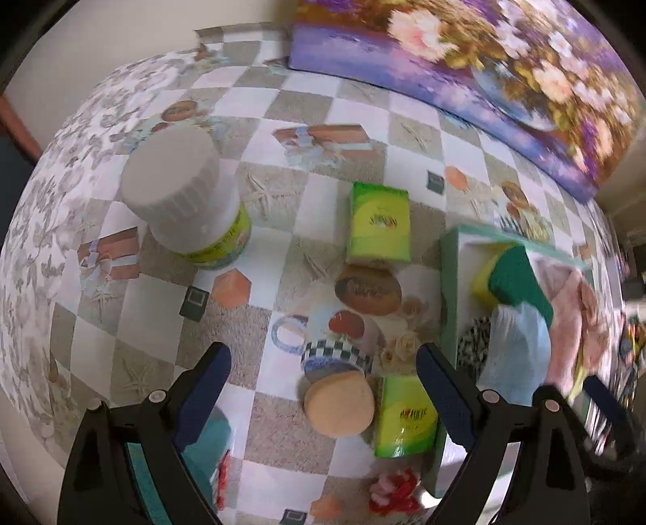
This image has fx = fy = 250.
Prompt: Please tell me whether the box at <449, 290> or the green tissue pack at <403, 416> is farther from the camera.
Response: box

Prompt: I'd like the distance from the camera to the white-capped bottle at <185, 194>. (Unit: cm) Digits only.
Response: 8.7

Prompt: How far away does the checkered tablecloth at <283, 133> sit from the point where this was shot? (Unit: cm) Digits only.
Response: 21.3

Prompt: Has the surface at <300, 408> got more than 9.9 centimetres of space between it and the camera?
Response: yes

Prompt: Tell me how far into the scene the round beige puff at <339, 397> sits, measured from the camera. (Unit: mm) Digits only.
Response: 154

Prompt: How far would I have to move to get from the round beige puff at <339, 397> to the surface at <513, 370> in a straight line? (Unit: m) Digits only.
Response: 0.122

